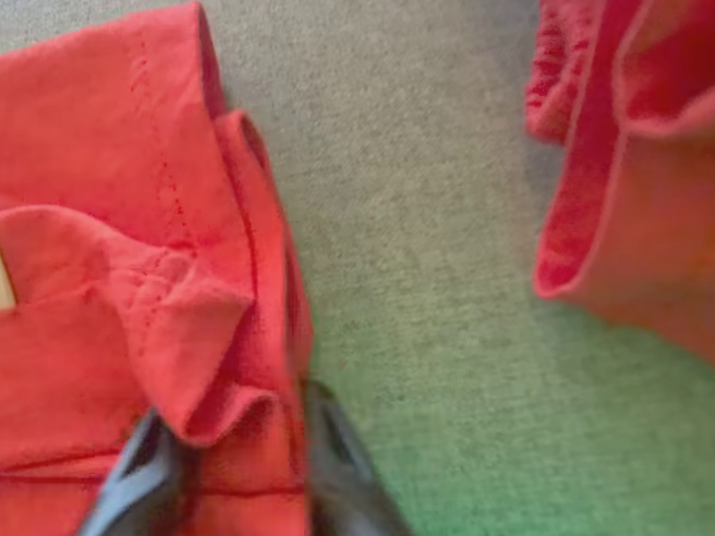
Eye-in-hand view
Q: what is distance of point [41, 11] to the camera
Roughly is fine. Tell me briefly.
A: The camera's distance to point [41, 11] comes out to 0.16 metres.
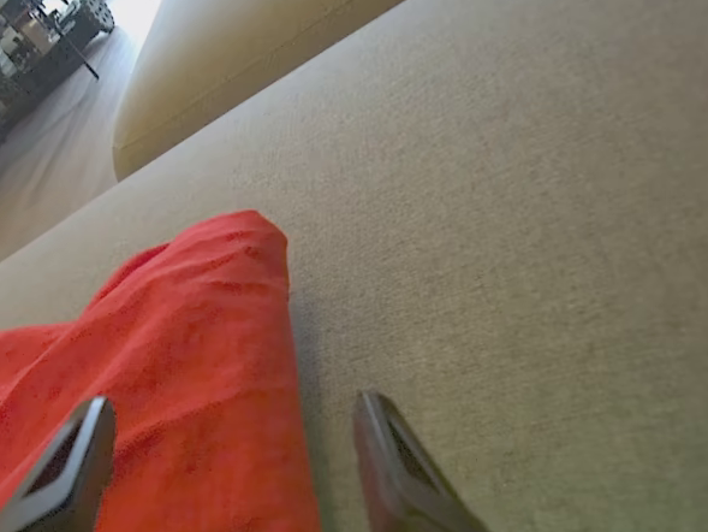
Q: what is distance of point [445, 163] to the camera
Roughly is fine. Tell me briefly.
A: The camera's distance to point [445, 163] comes out to 0.23 metres.
